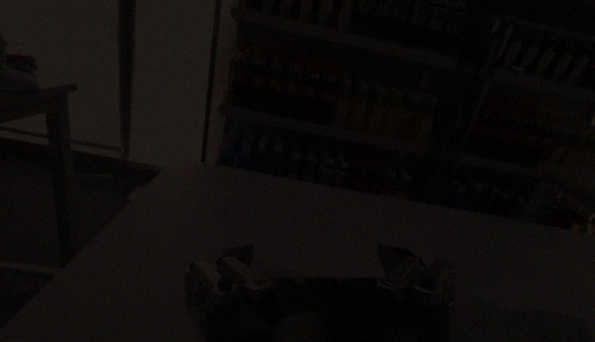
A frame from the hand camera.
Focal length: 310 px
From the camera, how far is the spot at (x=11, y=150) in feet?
6.6 feet
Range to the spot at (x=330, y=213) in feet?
1.5 feet
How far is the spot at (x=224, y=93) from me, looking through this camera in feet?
4.0 feet
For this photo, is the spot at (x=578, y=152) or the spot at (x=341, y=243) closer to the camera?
the spot at (x=341, y=243)
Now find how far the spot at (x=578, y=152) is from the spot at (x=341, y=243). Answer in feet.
5.0 feet
